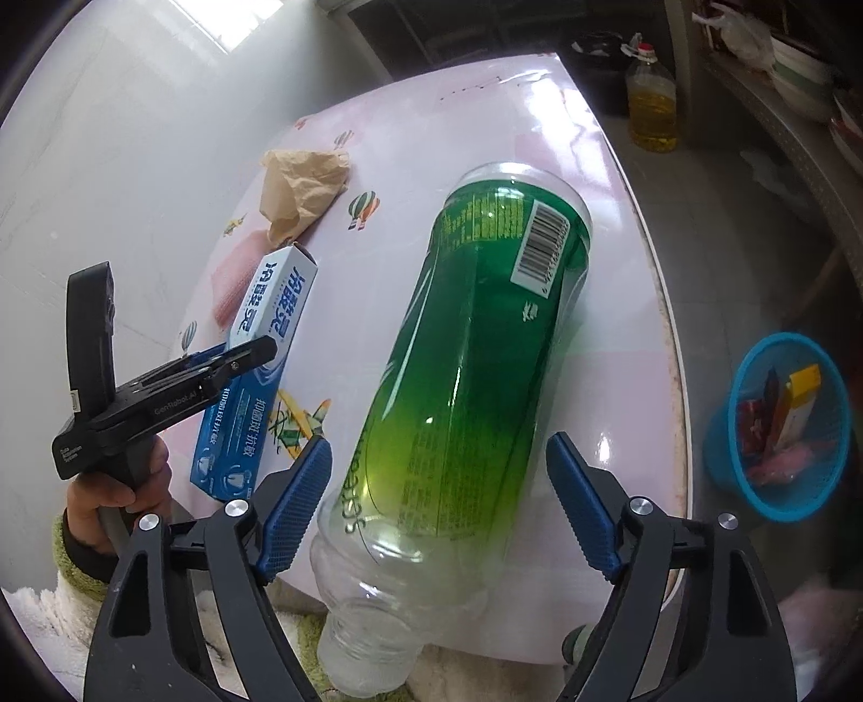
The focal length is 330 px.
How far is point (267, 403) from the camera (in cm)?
22.4
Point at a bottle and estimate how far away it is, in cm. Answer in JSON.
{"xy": [409, 547], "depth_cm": 9.8}
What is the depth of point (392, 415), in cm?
11.1
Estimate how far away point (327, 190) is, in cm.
30.8
